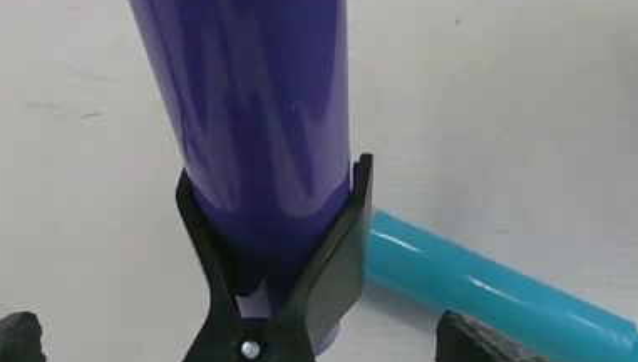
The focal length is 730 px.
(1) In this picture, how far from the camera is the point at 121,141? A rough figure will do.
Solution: 44 cm
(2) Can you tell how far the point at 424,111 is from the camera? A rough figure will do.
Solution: 44 cm
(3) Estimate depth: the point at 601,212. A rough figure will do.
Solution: 40 cm
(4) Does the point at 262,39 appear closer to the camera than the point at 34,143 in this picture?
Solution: yes
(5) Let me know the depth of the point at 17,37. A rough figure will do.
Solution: 50 cm
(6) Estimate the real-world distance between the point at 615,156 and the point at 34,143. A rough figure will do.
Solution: 35 cm
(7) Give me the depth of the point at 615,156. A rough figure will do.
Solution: 42 cm
